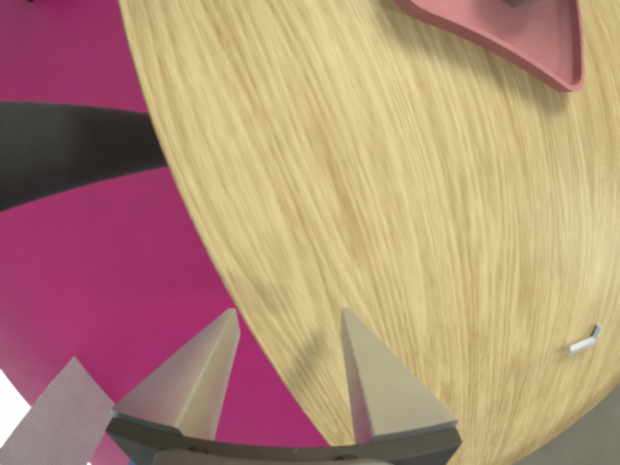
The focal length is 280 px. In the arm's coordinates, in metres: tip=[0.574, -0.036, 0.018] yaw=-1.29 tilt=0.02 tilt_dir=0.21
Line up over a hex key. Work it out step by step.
Hex key: pixel (584, 341)
Where the gripper would land: (290, 307)
Error right in the picture ≈ 0.254 m
Error up in the picture ≈ -0.069 m
Picture right, in the arm's axes = (cos(yaw), sin(yaw)) = (cos(-1.29), sin(-1.29)) = (0.277, -0.961)
Picture up, in the arm's axes = (-sin(yaw), cos(yaw)) = (0.961, 0.277)
Move = error right × picture right + error up × picture up = 0.254 × (0.277, -0.961) + (-0.069) × (0.961, 0.277) = (0.004, -0.263) m
New position = tip + move = (0.574, -0.036) + (0.004, -0.263) = (0.578, -0.299) m
Length of the move = √(0.004² + (-0.263)²) = 0.263 m
Already lined up (within 0.02 m)? 0.263 ≥ 0.02, so no
